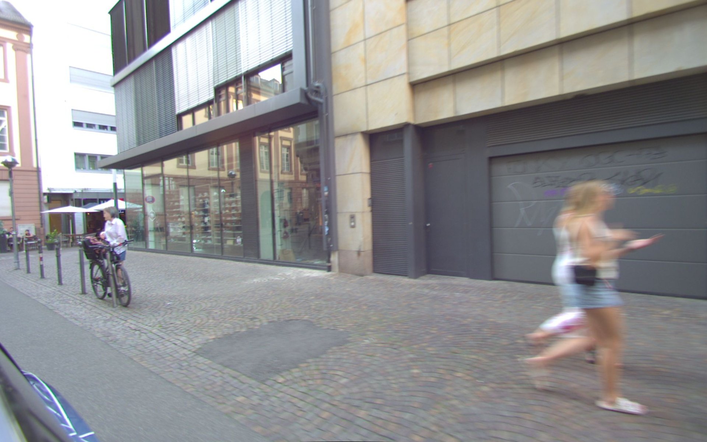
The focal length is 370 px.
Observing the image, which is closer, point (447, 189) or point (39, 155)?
point (447, 189)

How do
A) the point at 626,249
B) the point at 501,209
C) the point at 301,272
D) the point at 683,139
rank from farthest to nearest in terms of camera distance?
the point at 301,272 > the point at 501,209 > the point at 683,139 > the point at 626,249

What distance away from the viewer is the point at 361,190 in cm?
807

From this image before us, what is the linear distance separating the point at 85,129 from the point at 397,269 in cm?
2717

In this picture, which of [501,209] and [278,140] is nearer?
[501,209]

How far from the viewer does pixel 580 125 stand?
19.4 feet

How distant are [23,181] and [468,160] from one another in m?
27.6

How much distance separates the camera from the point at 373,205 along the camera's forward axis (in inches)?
324

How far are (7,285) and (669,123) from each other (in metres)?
14.4

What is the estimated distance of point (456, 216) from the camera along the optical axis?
7344 millimetres

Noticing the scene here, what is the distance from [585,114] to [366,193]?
13.8 ft

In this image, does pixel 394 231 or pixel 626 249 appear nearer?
pixel 626 249

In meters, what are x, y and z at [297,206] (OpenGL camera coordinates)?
(-1.66, 0.42, -11.98)

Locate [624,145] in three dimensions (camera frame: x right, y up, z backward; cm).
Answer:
(428, 111, -568)

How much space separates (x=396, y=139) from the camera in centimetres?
786

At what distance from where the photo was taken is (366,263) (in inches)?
319

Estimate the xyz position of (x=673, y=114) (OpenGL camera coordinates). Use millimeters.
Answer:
(4611, 1447, -5201)

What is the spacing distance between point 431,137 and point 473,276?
2.89 metres

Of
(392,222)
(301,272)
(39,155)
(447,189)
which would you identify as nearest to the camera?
(447,189)

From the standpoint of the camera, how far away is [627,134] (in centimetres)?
554

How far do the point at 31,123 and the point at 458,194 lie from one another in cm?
2796

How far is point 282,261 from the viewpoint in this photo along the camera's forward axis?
1011cm

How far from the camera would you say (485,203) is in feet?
23.0
